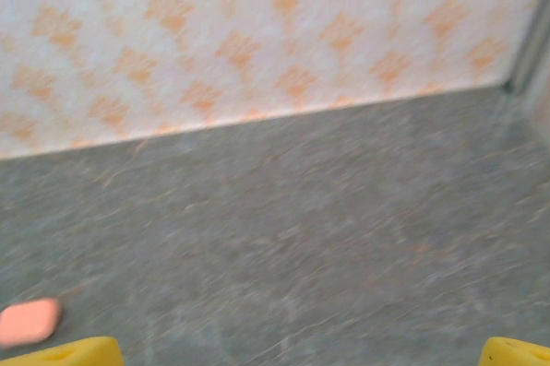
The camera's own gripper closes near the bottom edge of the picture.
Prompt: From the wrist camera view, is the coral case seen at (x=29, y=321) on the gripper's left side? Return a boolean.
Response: True

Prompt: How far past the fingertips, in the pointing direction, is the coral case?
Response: 215 mm more.

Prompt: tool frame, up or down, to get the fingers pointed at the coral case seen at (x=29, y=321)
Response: The gripper should go down.

